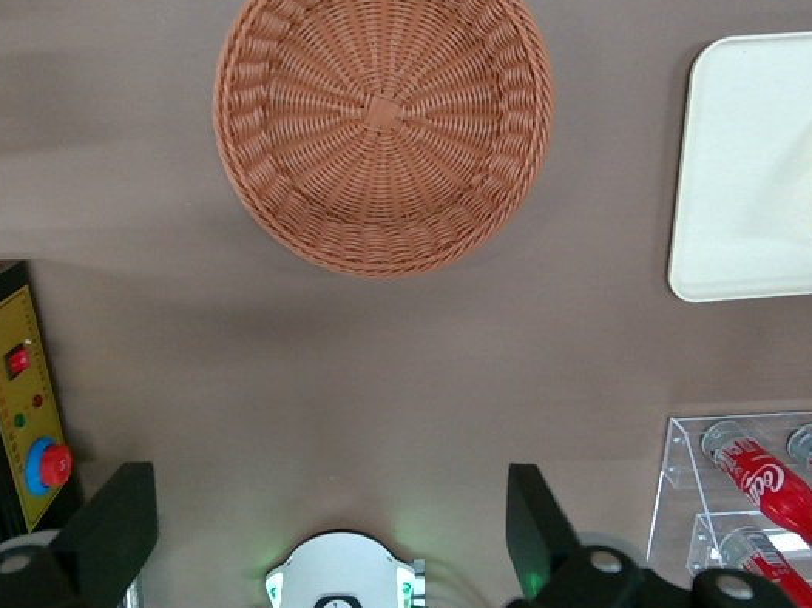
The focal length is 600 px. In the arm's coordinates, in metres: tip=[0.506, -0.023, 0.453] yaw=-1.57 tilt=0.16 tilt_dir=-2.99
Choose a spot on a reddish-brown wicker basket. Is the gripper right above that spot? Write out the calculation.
Reddish-brown wicker basket: pixel (382, 110)
Going straight down, the gripper lands at: (353, 192)
Gap right in the picture: about 0.029 m
Gap up in the picture: about 0.077 m
Picture right, in the arm's axes = (cos(yaw), sin(yaw)) = (cos(-1.57), sin(-1.57)) = (0.001, -1.000)
Picture up, in the arm's axes = (-sin(yaw), cos(yaw)) = (1.000, 0.001)
Move = gap right * picture right + gap up * picture up = 0.029 * (0.001, -1.000) + 0.077 * (1.000, 0.001) = (0.077, -0.029) m
Target = tip + move = (0.506, -0.023) + (0.077, -0.029) = (0.583, -0.052) m
Length of the move = sqrt(0.077^2 + (-0.029)^2) = 0.082 m
Lined up (within 0.02 m)? 0.082 >= 0.02, so no
